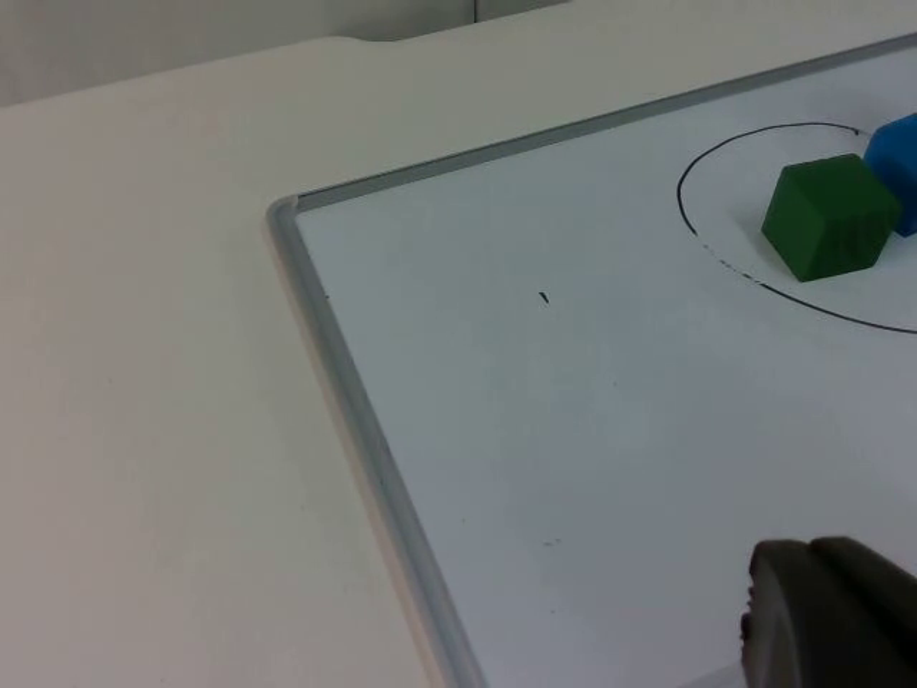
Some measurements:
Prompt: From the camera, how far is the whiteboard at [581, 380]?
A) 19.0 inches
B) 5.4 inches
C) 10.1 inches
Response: A)

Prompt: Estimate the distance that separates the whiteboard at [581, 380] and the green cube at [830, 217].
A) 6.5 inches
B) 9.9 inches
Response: A)

